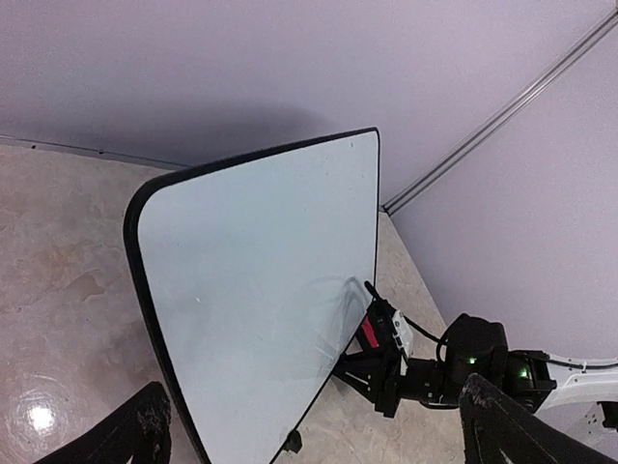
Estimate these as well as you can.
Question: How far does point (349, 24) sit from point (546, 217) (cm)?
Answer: 65.5

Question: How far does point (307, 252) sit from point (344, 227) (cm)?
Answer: 8.6

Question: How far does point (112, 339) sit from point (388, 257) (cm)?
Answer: 63.6

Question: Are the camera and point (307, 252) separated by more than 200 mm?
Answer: yep

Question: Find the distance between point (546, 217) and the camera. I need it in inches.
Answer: 27.8

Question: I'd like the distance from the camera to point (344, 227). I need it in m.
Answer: 0.373

